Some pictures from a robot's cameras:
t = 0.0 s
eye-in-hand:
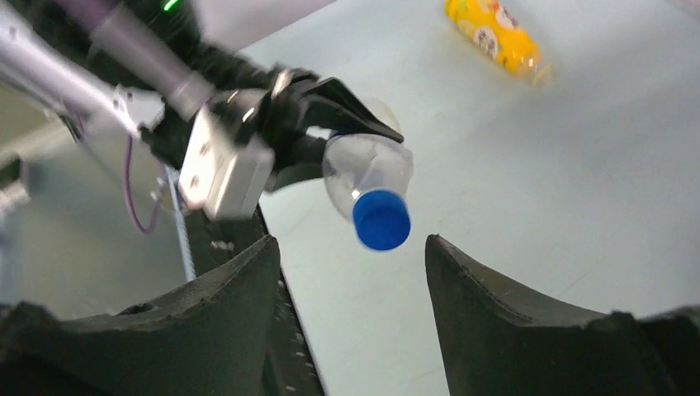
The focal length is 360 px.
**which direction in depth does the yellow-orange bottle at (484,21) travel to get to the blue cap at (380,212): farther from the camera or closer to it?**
Closer

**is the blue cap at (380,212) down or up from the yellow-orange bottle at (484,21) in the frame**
Down

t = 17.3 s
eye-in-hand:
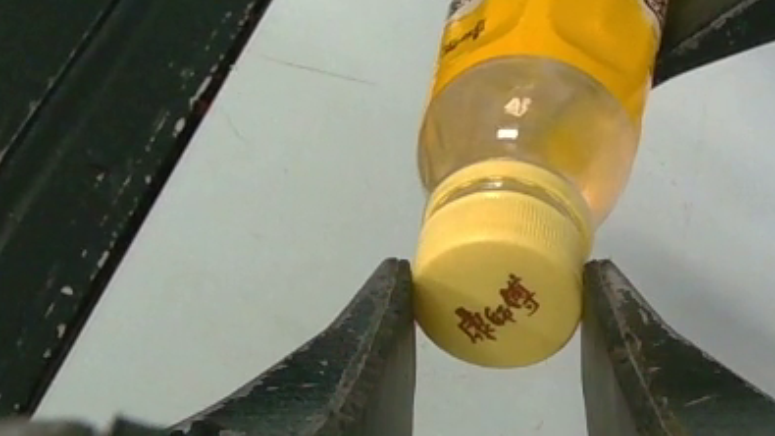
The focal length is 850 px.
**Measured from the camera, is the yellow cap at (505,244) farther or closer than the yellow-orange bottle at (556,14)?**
Closer

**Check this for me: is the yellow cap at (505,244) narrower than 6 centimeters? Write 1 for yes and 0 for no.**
1

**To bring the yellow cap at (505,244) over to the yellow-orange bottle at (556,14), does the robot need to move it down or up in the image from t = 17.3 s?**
Up

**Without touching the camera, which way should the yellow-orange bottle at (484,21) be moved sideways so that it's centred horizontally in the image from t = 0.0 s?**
Left

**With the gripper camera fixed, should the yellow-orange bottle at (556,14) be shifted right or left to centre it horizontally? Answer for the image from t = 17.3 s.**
Left

